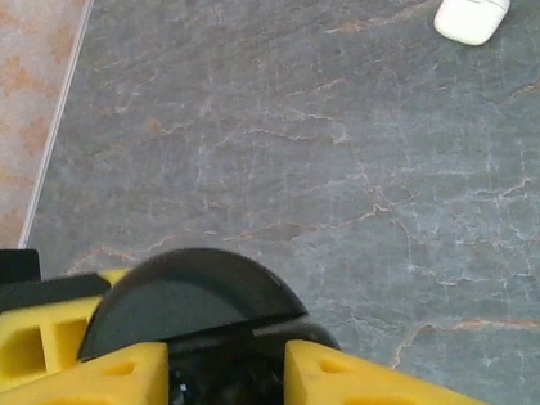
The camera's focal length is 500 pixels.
Range to the white case at (473, 10) (m)? 0.366 m
Relative to the claw's center line in the wrist camera, how far up or down is the white case at (473, 10) (m)? Up 0.020 m
The white case at (473, 10), left of the hand or right of it? Right
